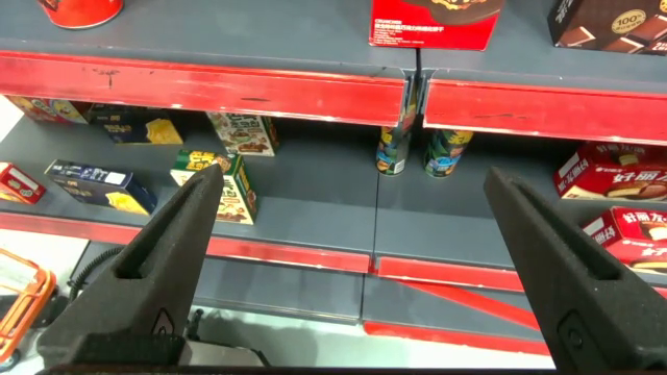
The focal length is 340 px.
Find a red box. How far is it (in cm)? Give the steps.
Position in the image: (418, 24)
Endpoints: (371, 25), (494, 25)
Size in the image = 494 - 371 = 123 px
Real size ~ 10.4 cm
Depth = focal length * real size / size in the image = 340 * 10.4 / 123 = 28.7 cm
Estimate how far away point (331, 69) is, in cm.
29.7
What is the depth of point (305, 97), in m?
0.32
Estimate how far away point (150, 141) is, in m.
0.78
